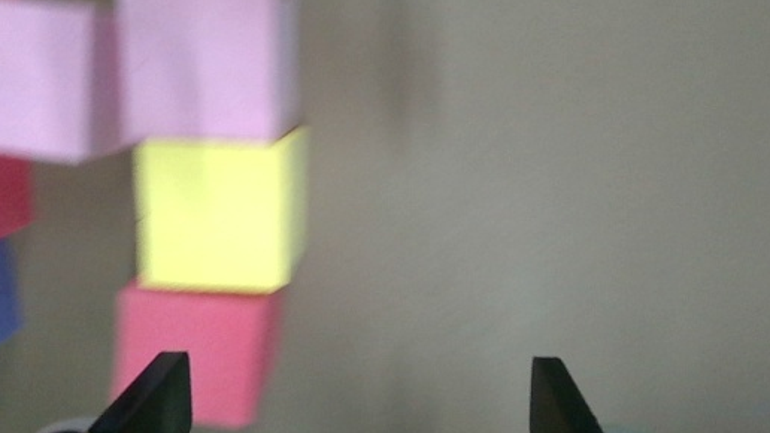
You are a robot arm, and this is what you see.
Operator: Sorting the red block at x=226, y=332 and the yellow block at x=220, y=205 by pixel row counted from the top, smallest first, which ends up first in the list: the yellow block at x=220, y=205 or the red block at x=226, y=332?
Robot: The yellow block
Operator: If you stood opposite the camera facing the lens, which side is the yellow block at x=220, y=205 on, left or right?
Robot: Right
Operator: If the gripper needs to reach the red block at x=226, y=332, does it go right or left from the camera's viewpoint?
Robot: Left
